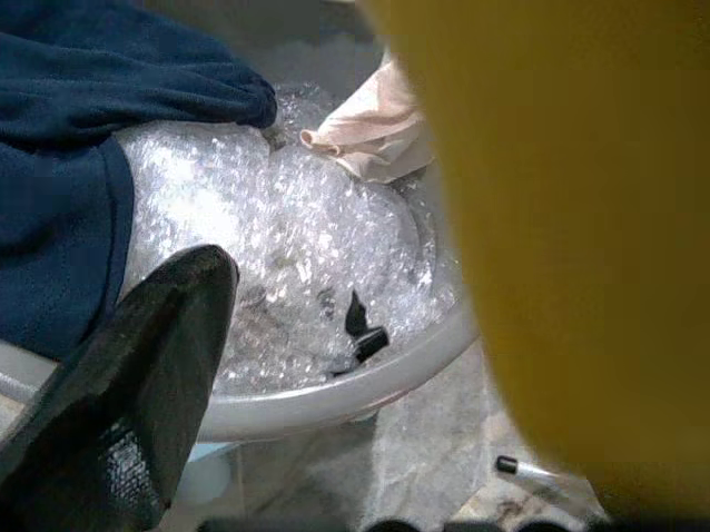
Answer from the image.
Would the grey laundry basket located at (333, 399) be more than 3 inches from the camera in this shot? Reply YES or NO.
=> YES
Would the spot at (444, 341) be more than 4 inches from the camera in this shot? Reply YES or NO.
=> YES
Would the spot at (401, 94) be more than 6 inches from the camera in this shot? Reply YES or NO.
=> YES
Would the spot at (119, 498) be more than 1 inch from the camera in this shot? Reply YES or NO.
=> YES
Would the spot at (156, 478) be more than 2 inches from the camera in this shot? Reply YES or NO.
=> YES
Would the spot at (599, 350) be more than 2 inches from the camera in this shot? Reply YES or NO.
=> YES
